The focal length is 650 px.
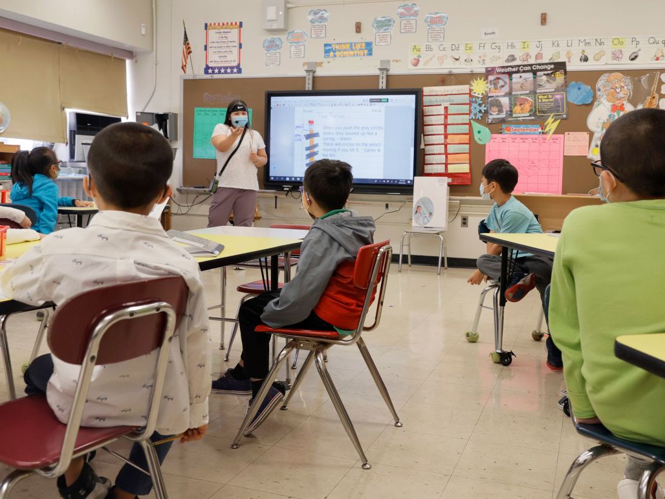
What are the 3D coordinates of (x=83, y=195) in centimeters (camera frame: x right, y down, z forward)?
(-254, -56, 683)

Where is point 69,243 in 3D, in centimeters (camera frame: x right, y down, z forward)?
(-49, -1, 125)

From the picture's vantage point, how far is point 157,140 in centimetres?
137

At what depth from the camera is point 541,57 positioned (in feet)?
18.7

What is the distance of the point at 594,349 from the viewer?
1.17 meters

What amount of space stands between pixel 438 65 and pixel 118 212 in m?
5.24

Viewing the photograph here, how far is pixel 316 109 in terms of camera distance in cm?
634

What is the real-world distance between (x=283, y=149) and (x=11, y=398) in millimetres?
4495

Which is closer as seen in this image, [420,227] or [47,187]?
[47,187]

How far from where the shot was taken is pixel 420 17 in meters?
6.09

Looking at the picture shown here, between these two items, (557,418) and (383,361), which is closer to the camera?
(557,418)

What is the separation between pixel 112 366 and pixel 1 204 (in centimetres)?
291

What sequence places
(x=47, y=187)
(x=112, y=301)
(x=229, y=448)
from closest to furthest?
(x=112, y=301)
(x=229, y=448)
(x=47, y=187)

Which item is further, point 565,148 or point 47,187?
point 565,148

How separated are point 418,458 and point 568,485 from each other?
2.84 ft

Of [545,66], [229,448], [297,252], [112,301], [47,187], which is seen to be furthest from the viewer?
[545,66]

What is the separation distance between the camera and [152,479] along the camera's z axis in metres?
1.38

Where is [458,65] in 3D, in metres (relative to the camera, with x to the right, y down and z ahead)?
(1.17, -1.72, 5.99)

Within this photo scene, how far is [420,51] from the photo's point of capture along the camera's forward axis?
240 inches

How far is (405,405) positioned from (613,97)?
414 centimetres

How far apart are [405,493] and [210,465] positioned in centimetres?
61

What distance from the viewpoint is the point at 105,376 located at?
124 centimetres

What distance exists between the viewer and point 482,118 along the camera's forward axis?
595cm
